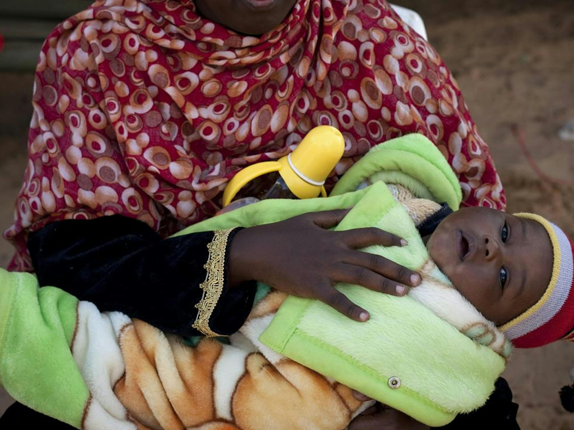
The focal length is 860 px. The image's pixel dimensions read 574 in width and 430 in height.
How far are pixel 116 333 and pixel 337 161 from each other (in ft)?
2.26

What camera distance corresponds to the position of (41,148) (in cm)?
212

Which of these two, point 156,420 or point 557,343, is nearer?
point 156,420

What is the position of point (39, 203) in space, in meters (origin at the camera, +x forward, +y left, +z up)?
(2.09, 0.60, 0.03)

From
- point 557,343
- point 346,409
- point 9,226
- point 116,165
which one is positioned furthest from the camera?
point 9,226

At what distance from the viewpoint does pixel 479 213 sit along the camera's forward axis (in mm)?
1826

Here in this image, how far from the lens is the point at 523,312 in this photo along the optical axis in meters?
1.83

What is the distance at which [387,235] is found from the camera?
1.77 m

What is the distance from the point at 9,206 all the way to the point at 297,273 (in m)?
2.97

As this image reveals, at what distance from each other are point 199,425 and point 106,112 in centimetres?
79

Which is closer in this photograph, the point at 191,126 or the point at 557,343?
the point at 191,126

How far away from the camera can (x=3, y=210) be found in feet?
14.2

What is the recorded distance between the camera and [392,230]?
1.83 metres

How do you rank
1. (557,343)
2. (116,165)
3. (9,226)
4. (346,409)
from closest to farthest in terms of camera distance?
(346,409) < (116,165) < (557,343) < (9,226)

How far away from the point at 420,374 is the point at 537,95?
13.0ft

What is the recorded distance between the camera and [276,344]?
68.4 inches

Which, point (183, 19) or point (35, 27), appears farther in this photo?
point (35, 27)

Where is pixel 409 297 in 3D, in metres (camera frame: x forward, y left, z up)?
(1.74, -0.25, -0.17)

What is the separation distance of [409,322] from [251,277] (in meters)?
0.35

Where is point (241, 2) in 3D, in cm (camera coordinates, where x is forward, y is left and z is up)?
(195, 10, 49)

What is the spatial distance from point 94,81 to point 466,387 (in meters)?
1.13

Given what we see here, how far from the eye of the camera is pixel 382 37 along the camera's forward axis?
2237 mm

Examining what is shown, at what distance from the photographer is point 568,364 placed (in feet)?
11.4
